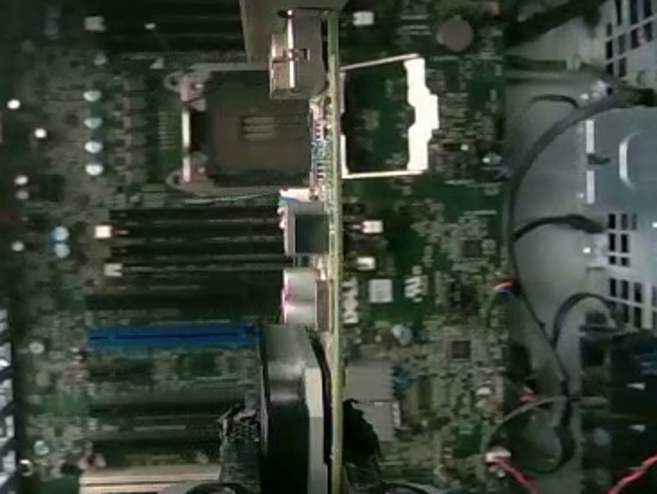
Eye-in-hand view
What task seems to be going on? A circuit card seems to be being handled over a computer's motherboard, perhaps to install or remove it.
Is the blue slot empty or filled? The visible part of the blue slot looks empty.
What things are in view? Motherboard, edge-on circuit card, blue slot, black slots, cables, metal case
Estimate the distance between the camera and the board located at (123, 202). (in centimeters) 39.5 centimeters
